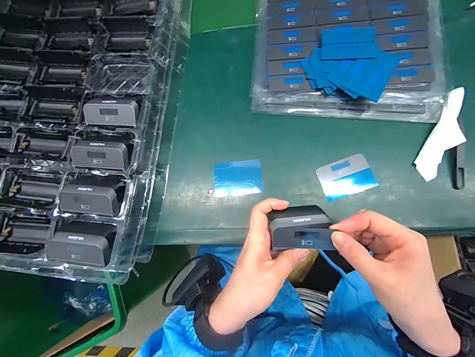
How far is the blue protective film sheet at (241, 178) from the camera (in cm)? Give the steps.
Edge pixels: (214, 178), (262, 179)
Actual size ≈ 7.2 cm
Size in pixels = √((262 − 214)² + (179 − 178)²) = 48 px
Focal length ≈ 200 px
Depth = focal length × actual size ÷ size in pixels = 200 × 7.2 ÷ 48 = 30.0 cm
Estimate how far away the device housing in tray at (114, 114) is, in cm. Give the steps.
Edge pixels: (82, 111), (138, 113)
Actual size ≈ 7.7 cm
Size in pixels = √((138 − 82)² + (113 − 111)²) = 56 px
Depth = focal length × actual size ÷ size in pixels = 200 × 7.7 ÷ 56 = 27.5 cm
